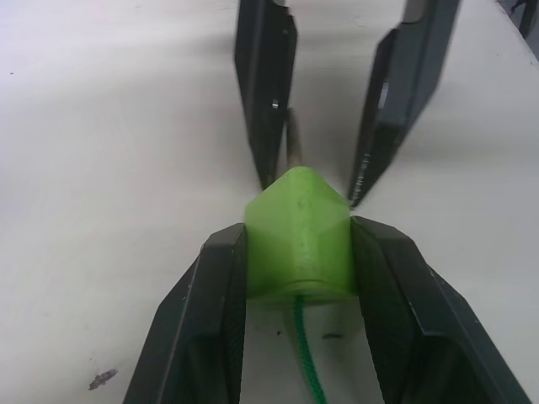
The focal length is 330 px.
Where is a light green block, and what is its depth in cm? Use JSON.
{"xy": [299, 236], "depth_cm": 7.7}
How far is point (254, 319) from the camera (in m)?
0.089
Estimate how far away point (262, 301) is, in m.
0.085
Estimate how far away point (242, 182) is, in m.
0.108
